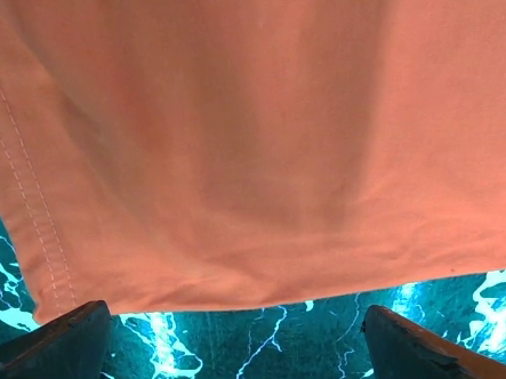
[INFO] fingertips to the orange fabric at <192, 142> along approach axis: 0.040 meters
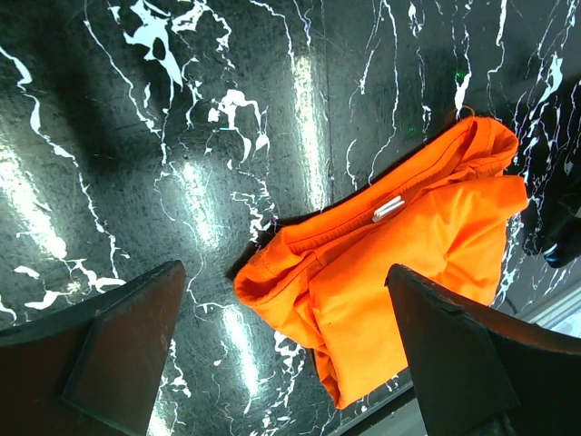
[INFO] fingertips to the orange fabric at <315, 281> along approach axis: 0.047 meters
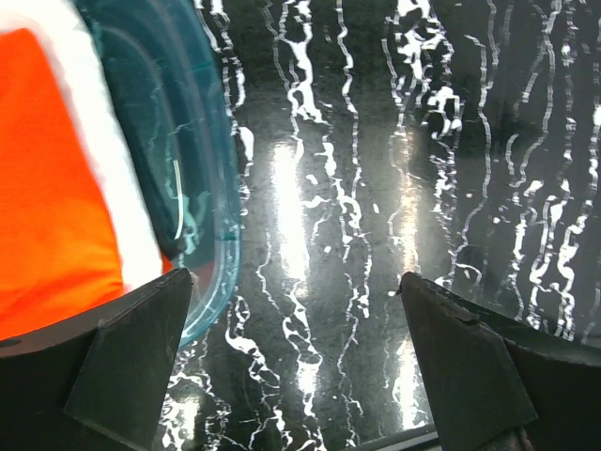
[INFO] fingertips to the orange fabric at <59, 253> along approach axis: 0.052 meters
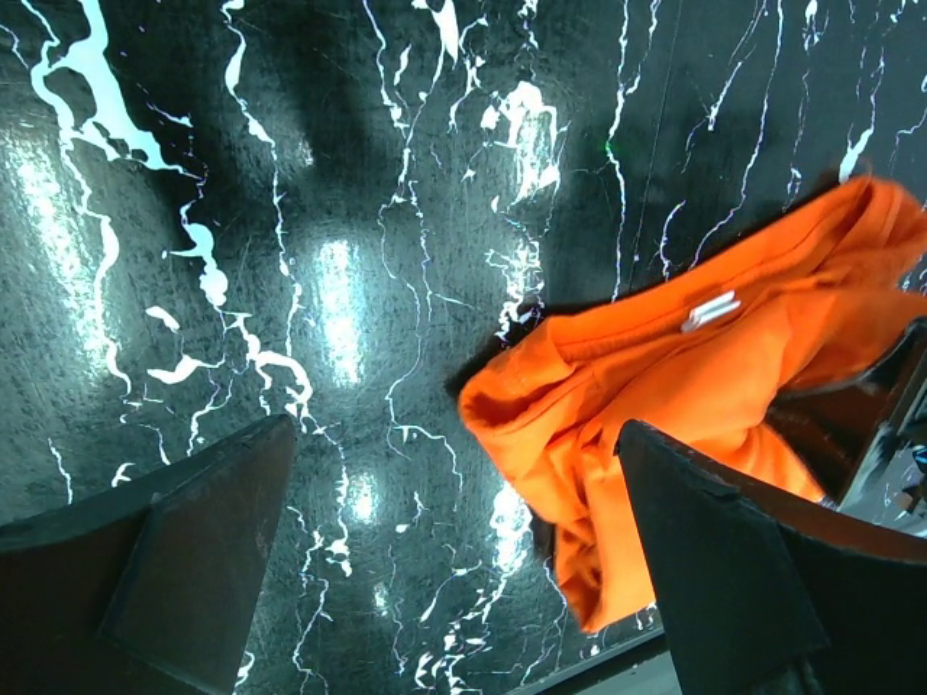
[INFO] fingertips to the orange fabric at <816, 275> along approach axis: 0.124 meters
